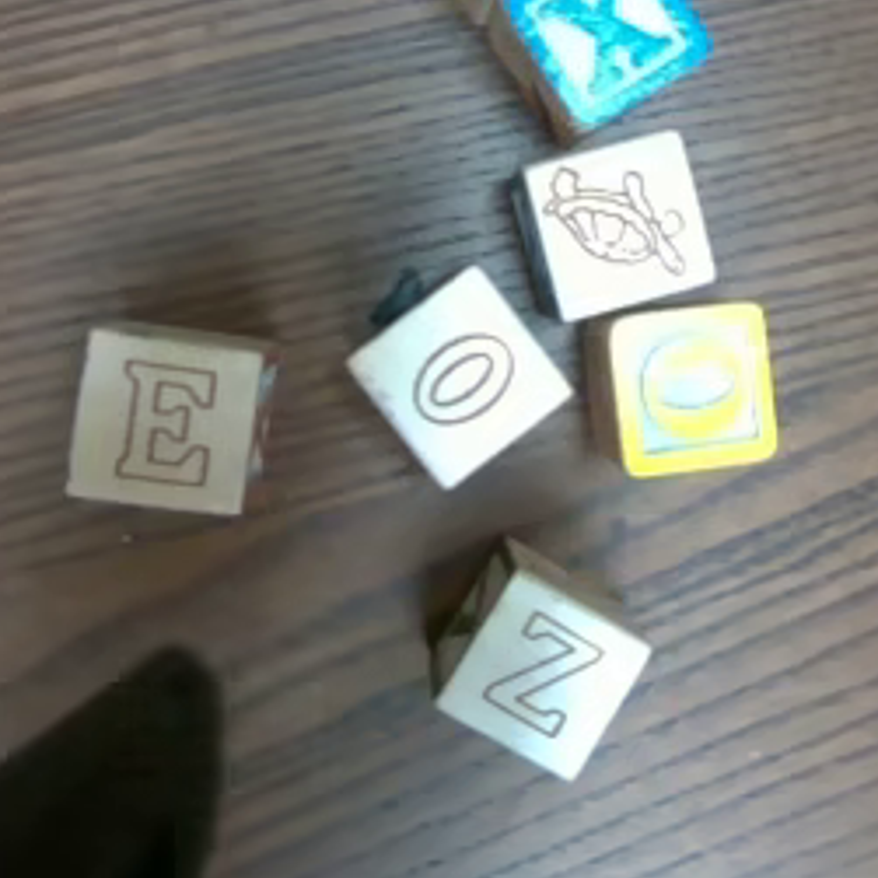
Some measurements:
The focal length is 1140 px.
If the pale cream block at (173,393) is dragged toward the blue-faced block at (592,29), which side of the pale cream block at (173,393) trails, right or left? Left.
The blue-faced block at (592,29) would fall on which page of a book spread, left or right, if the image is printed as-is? Right.
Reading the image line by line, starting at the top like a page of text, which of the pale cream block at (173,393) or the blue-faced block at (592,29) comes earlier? The blue-faced block.
